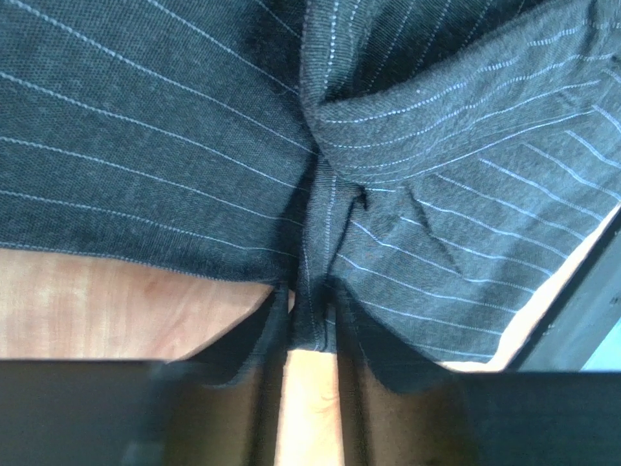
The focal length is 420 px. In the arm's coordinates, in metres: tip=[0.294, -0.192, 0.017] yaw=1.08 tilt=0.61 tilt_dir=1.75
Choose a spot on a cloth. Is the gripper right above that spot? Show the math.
Cloth: at (312, 311)
Where the gripper would land: (312, 290)
Gap right in the picture ≈ -0.003 m
Gap up in the picture ≈ -0.004 m
Picture right, in the arm's axes = (cos(yaw), sin(yaw)) = (cos(1.08), sin(1.08)) = (0.471, 0.882)
Picture up, in the arm's axes = (-sin(yaw), cos(yaw)) = (-0.882, 0.471)
Move = gap right × picture right + gap up × picture up = -0.003 × (0.471, 0.882) + (-0.004) × (-0.882, 0.471) = (0.002, -0.005) m
New position = tip + move = (0.294, -0.192) + (0.002, -0.005) = (0.296, -0.197) m
Length of the move = √(0.002² + (-0.005)²) = 0.005 m
Lined up (within 0.02 m)? 0.005 < 0.02, so yes
